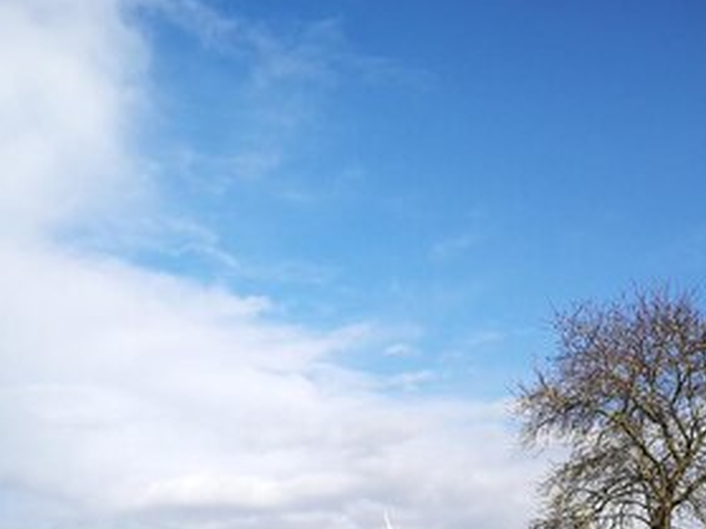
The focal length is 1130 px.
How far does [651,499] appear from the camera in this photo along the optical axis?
24.9 m

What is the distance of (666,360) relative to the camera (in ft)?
81.7

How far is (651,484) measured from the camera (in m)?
24.9

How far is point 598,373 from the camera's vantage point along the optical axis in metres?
25.0

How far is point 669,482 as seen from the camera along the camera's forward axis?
24681mm

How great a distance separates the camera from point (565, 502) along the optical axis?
25.8 meters
